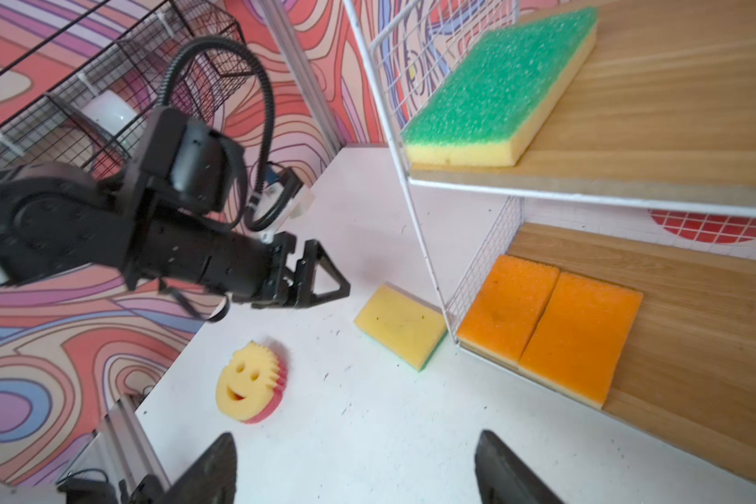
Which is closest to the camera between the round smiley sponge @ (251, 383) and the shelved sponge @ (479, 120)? The shelved sponge is in front.
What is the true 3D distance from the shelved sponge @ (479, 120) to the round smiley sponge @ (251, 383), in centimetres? 40.8 cm
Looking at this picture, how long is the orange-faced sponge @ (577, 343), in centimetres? 11.8 cm or so.
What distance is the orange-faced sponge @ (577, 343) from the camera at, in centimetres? Its depth is about 29.5 cm.
